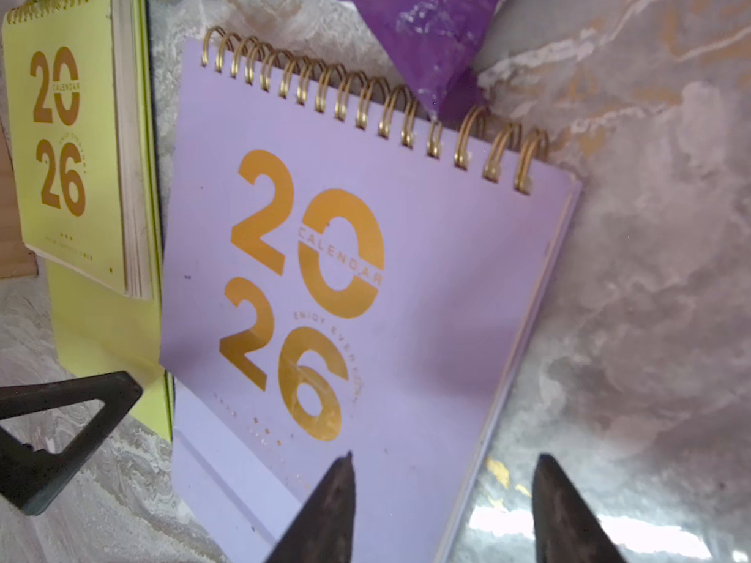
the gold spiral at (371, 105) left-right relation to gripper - left
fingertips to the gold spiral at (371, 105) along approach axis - 2.1 inches
